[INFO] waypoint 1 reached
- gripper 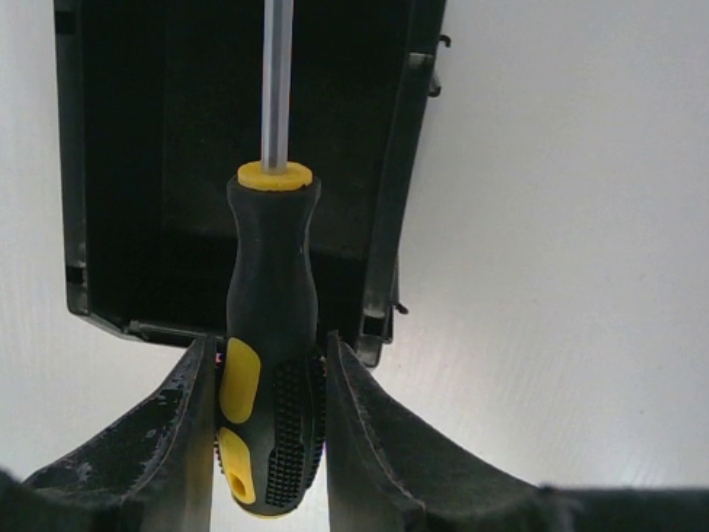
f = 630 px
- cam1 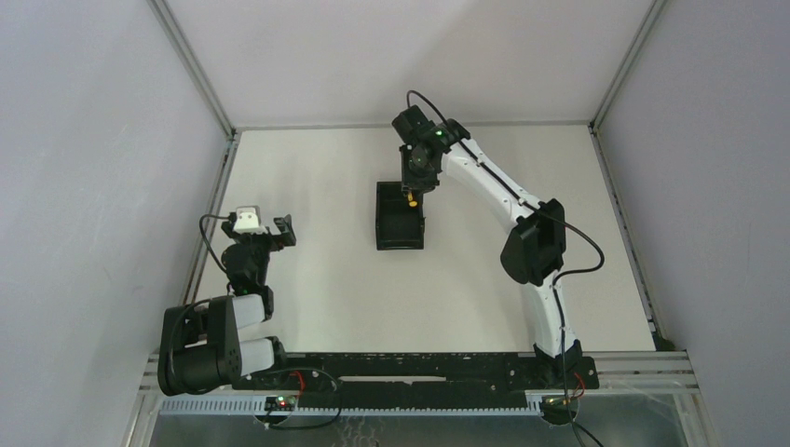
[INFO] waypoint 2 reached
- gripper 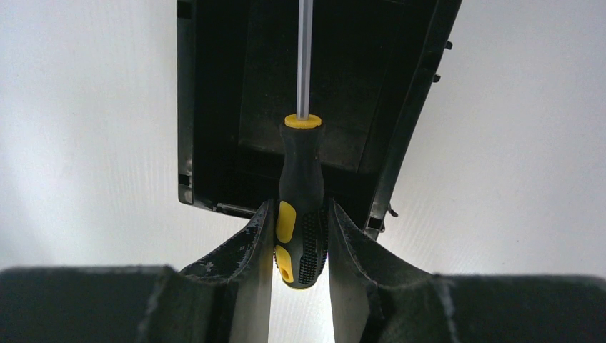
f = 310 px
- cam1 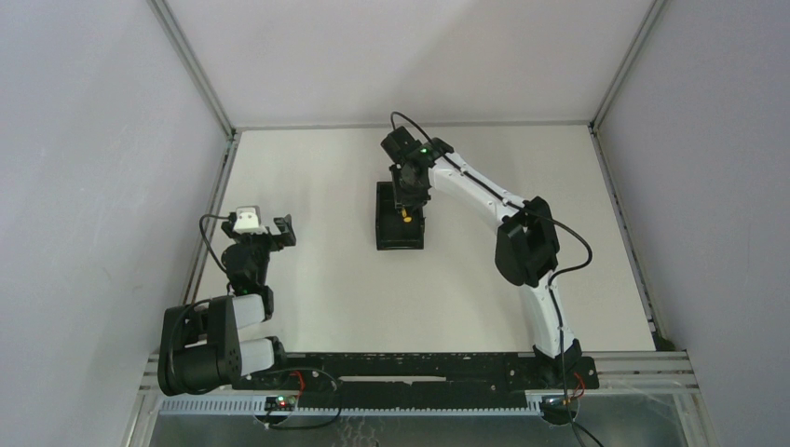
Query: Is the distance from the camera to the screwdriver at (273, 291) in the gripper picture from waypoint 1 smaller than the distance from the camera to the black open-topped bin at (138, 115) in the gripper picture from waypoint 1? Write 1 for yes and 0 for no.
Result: 1
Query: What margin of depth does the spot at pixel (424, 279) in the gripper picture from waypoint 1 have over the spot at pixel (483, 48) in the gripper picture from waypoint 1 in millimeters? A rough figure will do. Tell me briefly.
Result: It's 43 mm farther away.
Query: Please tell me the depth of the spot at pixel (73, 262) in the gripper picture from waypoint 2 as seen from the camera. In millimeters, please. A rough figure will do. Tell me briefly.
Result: It's roughly 346 mm from the lens.
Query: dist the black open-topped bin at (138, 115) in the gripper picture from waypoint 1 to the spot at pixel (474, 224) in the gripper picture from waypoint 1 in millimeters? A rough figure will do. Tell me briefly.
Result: approx 152 mm
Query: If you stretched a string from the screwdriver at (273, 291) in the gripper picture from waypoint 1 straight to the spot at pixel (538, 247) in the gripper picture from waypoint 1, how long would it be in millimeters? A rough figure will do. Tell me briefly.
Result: They're about 191 mm apart.
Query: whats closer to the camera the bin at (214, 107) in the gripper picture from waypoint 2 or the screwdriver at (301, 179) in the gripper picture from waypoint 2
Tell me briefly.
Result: Going with the screwdriver.
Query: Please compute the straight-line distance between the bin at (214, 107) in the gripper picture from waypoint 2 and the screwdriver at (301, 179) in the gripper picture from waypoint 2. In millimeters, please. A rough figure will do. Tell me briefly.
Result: Roughly 87 mm in a straight line.
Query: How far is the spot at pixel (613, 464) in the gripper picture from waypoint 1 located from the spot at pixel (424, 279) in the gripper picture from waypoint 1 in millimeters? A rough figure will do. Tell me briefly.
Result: Estimated: 142 mm.
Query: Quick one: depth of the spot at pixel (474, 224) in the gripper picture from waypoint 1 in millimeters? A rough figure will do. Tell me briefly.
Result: The depth is 287 mm.
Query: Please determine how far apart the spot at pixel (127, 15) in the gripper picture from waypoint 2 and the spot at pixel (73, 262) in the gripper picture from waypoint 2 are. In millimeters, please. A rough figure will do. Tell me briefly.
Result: About 286 mm, straight-line.
